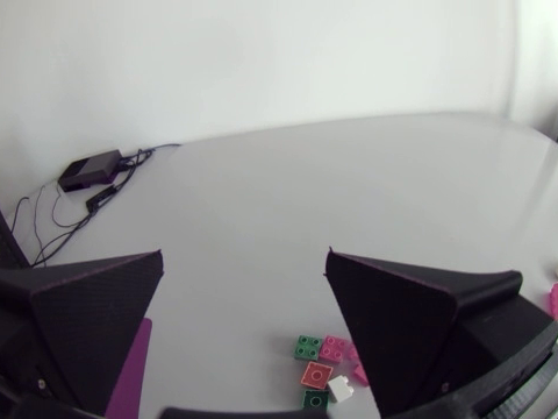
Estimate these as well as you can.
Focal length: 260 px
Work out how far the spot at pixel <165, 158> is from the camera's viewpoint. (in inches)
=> 28.5 inches.
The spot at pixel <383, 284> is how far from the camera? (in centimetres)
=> 7.3 centimetres.
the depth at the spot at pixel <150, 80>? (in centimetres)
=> 61.7 centimetres.
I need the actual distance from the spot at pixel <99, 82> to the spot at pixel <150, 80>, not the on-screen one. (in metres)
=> 0.176 metres.
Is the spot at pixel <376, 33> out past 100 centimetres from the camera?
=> No.
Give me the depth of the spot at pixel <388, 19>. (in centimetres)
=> 53.2 centimetres.
